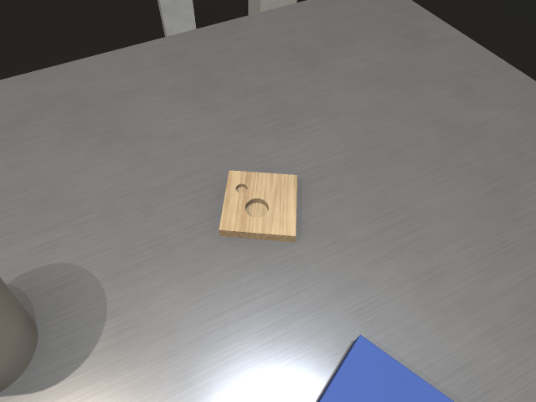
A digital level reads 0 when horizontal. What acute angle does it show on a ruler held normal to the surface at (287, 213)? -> 90 degrees
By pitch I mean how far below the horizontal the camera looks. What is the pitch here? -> 55 degrees
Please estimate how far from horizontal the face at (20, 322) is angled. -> 80 degrees
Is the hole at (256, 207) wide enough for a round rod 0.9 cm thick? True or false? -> True
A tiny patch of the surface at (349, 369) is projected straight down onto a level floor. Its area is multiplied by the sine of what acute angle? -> 90 degrees
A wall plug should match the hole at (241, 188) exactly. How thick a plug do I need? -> 1.0 cm
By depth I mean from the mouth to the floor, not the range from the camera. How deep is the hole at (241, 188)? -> 0.4 cm
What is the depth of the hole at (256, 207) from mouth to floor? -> 0.7 cm
